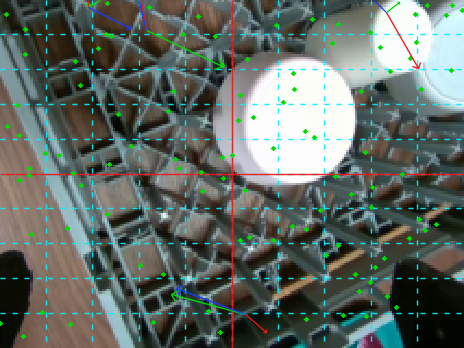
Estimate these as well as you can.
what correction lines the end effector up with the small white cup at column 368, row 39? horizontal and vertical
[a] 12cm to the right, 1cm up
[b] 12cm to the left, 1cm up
a
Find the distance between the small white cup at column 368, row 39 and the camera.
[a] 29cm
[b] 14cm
a
